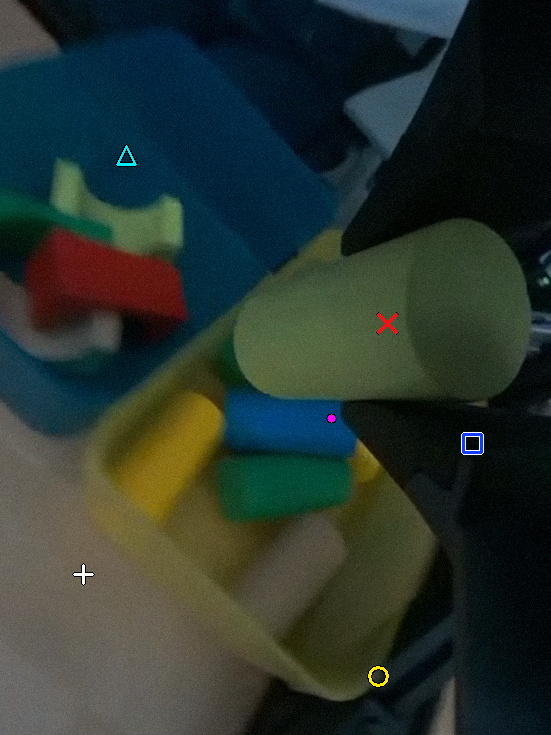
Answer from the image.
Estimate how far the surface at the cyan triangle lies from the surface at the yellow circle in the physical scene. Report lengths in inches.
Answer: 11.5
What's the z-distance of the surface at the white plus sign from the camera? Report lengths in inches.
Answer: 7.5
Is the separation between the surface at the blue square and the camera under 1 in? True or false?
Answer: false
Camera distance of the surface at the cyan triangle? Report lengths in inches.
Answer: 11.7
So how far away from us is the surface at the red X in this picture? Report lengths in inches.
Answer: 3.0
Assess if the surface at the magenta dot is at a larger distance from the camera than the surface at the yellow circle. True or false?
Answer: true
